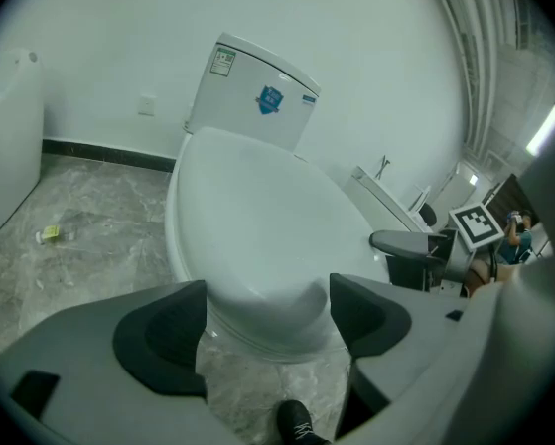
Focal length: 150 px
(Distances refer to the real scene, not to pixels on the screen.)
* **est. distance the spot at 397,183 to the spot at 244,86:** 225.7 centimetres
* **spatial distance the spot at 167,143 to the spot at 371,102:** 136.2 centimetres
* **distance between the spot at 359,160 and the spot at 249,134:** 118.9 centimetres
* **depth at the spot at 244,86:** 27.9 centimetres
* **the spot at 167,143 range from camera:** 61.1 centimetres
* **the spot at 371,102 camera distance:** 79.2 centimetres
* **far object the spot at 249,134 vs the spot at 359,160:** The spot at 359,160
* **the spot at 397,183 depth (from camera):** 171.8 centimetres
